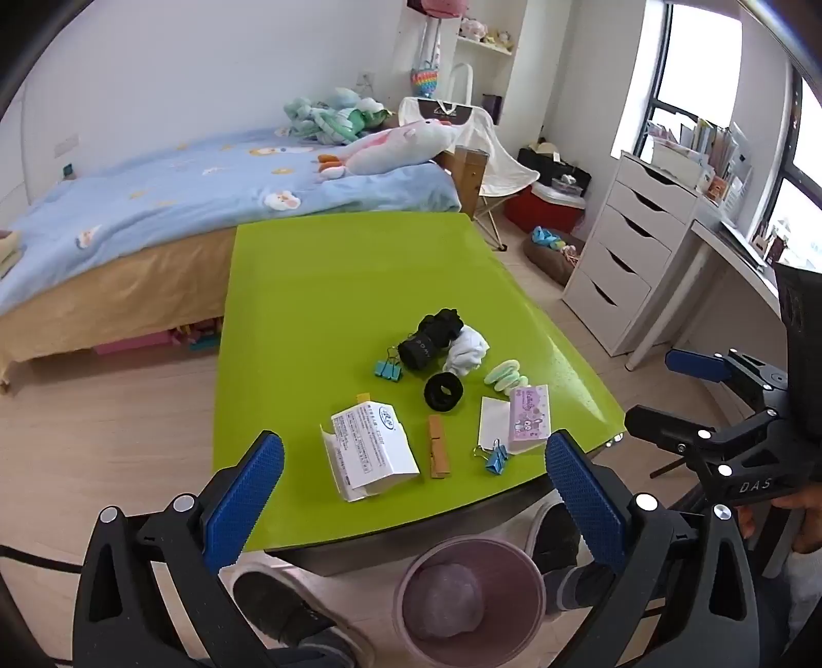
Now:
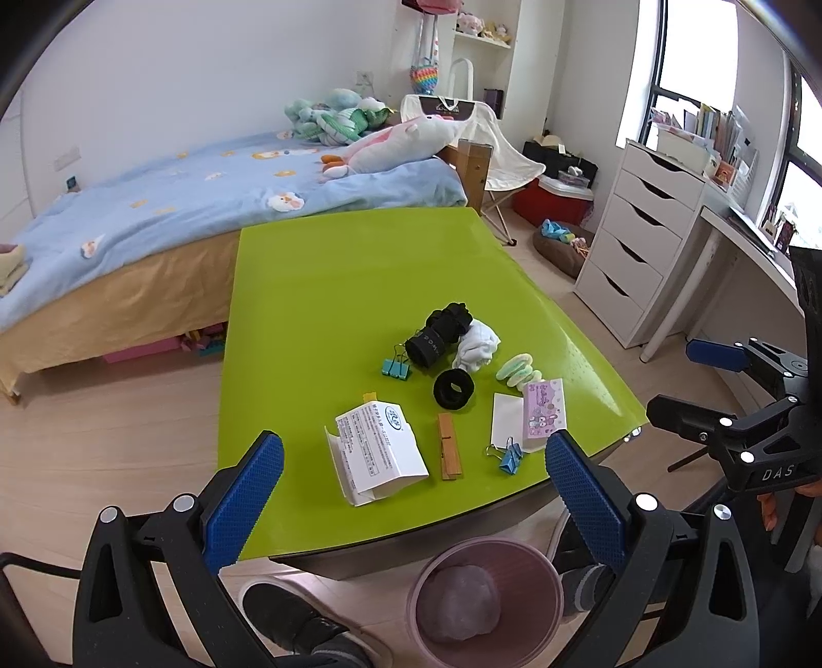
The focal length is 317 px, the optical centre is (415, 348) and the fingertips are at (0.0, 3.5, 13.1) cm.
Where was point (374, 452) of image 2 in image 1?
[368, 450]
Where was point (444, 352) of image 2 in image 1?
[435, 356]
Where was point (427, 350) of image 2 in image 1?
[419, 353]
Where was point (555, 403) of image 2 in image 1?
[540, 408]
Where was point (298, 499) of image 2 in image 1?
[295, 495]
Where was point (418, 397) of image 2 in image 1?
[410, 399]
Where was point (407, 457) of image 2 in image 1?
[399, 455]
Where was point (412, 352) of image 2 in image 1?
[404, 355]
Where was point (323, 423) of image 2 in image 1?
[319, 421]
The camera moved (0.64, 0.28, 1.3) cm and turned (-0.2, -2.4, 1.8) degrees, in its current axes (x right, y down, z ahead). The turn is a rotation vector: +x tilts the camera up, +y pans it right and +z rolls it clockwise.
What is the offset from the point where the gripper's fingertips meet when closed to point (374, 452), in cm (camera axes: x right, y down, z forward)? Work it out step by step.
In image 1: (368, 450)
Lens distortion: small
Without the rotation = (368, 450) rotated by (0.2, 2.4, -1.8) degrees = (385, 449)
Disparity in x = 385 - 374 = 11 px
Pixels from centre = 385 - 415 = -30 px
Depth = (focal length · move right - pixels from centre · move ahead) / disparity = (317 · 0.64 - (-30) · 1.3) / 11 = (202.88 - (-39)) / 11 = 241.88 / 11 = 22.0 cm
Right of the camera ≈ -2.9 cm
Down from the camera ≈ 7.6 cm
From the fingertips = (right, down, depth) - fingertips = (-2.9, 7.6, 22.0) - (0.0, 3.5, 13.1) = (-2.9, 4.1, 8.9) cm
Would closing now pinch that exact spot? no
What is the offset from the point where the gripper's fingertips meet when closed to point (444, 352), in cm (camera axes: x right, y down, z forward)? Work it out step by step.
In image 1: (435, 356)
Lens distortion: small
Without the rotation = (435, 356) rotated by (0.2, 2.4, -1.8) degrees = (449, 354)
Disparity in x = 449 - 444 = 5 px, too small to triangulate
Estimated depth ≈ 31.9 cm
Right of the camera = (x - centre x) · depth / focal length = (444 - 415) · 31.9 / 317 = 2.9 cm
Down from the camera = (y - centre y) · depth / focal length = (352 - 348) · 31.9 / 317 = 0.4 cm
From the fingertips = (right, down, depth) - fingertips = (2.9, 0.4, 31.9) - (0.0, 3.5, 13.1) = (2.9, -3.1, 18.8) cm
Would closing now pinch that exact spot? no
